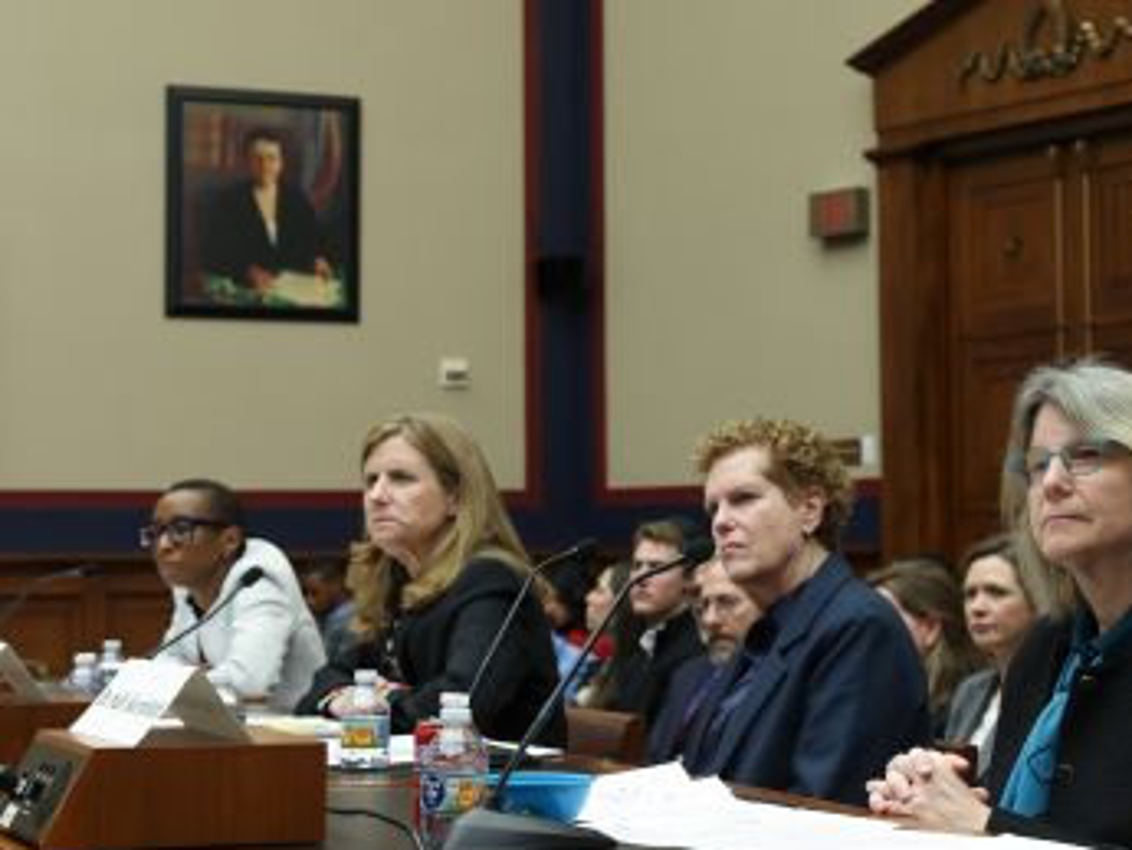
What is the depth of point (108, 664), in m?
5.111
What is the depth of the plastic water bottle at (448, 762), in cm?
277.3
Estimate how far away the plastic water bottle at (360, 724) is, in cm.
359.2
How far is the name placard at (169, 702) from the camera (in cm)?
270.9
